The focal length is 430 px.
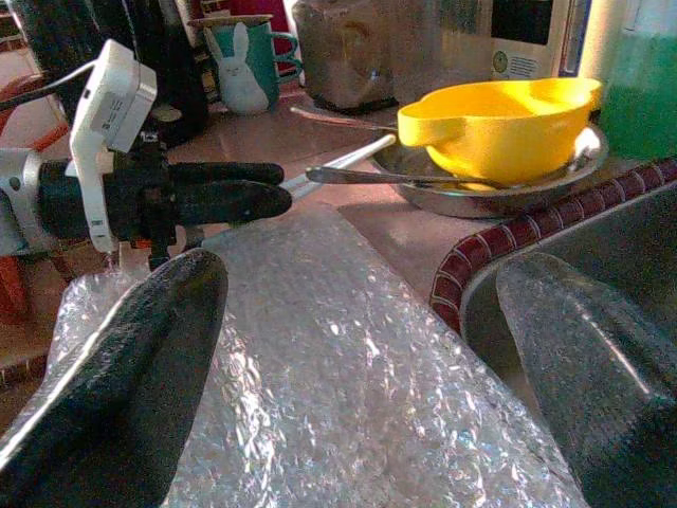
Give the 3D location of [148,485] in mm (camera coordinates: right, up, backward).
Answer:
(-28, -36, -64)

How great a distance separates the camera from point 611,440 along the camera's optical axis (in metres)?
0.063

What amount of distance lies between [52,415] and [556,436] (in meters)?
0.081

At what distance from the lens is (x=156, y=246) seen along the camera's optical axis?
25.0 cm

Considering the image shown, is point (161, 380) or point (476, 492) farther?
point (476, 492)

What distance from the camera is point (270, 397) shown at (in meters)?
0.167

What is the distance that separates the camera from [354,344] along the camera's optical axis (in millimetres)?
182

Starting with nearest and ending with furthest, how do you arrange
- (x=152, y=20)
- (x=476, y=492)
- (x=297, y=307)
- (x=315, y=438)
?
(x=476, y=492)
(x=315, y=438)
(x=297, y=307)
(x=152, y=20)

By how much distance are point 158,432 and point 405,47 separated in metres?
0.444

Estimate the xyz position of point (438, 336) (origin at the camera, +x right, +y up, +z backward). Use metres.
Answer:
(0.043, -0.037, -0.177)

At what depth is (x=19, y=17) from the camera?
0.392m

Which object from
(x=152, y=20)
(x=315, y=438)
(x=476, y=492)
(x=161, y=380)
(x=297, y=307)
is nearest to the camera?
(x=161, y=380)

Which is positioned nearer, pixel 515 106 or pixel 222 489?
pixel 222 489

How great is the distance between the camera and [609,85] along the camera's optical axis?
12.25 inches

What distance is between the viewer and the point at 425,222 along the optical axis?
284 millimetres

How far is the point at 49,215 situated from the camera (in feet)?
0.767

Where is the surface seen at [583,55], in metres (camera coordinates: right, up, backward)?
(0.191, 0.147, -0.324)

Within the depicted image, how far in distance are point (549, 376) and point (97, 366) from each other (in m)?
0.076

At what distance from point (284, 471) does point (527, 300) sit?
101 millimetres

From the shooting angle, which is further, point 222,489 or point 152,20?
point 152,20

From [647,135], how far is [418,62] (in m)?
0.221

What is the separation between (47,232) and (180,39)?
285mm

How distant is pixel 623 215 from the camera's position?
291 mm
